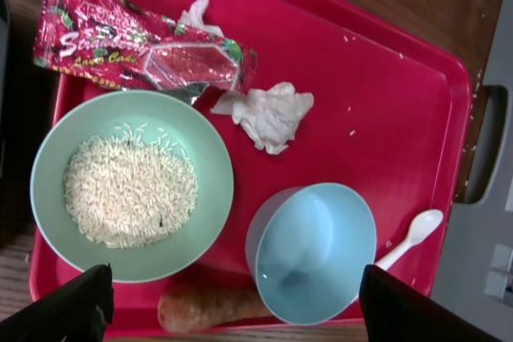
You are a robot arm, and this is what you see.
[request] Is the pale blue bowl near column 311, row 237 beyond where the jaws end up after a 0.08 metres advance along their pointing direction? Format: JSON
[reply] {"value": true}
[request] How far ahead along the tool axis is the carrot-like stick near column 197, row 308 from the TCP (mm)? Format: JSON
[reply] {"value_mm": 86}
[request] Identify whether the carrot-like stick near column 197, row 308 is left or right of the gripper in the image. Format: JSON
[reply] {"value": "left"}
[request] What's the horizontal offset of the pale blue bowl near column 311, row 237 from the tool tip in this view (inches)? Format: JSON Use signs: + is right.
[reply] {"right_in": 3}
